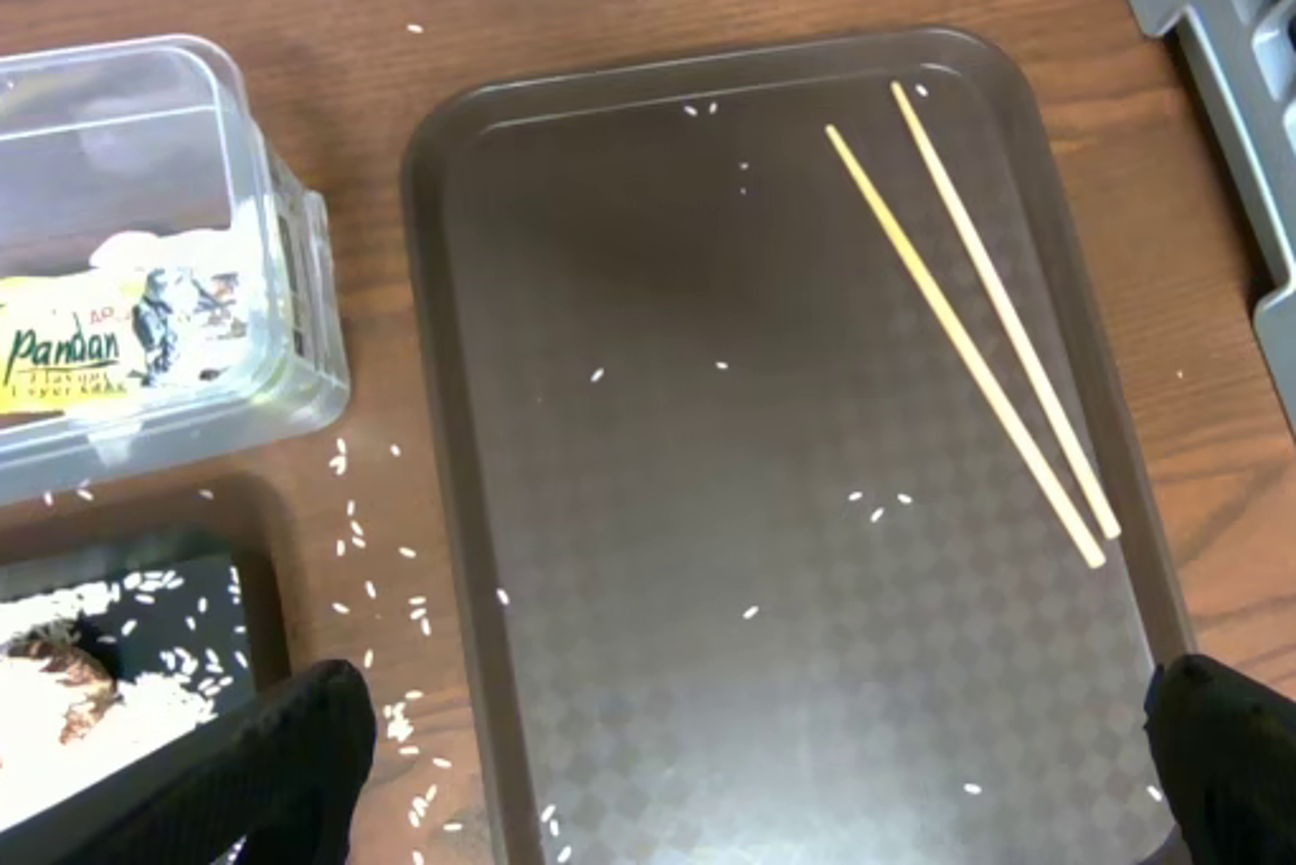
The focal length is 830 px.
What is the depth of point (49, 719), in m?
0.30
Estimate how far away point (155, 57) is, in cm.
27.8
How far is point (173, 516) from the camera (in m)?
0.34
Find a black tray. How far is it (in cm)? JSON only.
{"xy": [648, 244], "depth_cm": 38.1}
